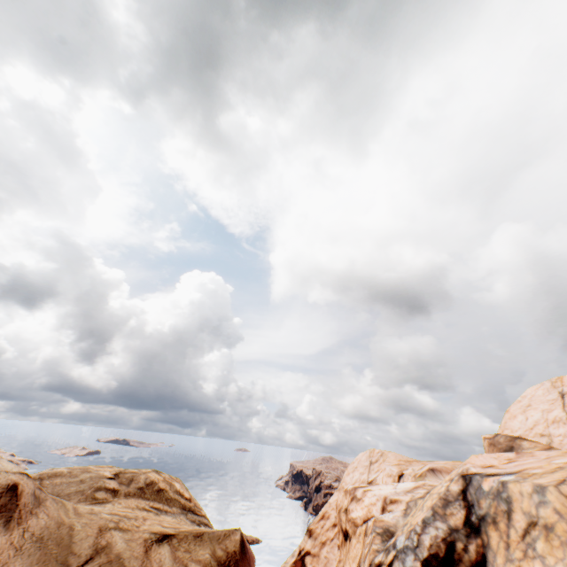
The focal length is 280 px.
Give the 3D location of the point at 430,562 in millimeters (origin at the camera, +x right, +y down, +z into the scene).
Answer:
(8307, 15786, 16062)

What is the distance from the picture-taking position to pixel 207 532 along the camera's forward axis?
20.8ft

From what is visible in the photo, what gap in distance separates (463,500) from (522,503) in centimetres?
389

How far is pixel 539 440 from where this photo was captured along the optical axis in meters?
34.1

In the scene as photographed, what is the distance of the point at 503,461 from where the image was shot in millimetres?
19094

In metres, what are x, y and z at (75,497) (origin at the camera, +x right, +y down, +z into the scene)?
(-5.94, 6.11, 8.10)

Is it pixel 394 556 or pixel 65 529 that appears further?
pixel 394 556

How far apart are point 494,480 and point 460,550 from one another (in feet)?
14.1

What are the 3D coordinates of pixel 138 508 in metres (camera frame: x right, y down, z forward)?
(-4.10, 6.35, 8.02)

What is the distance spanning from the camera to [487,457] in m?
20.0

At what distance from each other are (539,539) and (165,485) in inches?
668

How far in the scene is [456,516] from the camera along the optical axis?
56.6 feet

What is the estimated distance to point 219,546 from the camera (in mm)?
6094

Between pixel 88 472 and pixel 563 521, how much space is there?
1969 centimetres

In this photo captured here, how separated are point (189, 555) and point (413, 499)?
24.3 metres

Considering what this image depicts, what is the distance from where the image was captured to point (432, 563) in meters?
15.9

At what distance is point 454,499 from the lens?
1792cm

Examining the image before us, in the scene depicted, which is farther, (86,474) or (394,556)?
(394,556)

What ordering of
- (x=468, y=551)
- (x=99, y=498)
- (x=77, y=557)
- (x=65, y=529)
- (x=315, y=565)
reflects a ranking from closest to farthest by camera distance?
(x=77, y=557)
(x=65, y=529)
(x=99, y=498)
(x=468, y=551)
(x=315, y=565)

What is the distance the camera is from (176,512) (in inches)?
333

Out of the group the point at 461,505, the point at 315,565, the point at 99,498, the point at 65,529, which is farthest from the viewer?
the point at 315,565

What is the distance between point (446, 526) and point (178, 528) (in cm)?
1855

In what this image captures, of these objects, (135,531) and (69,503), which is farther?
(69,503)
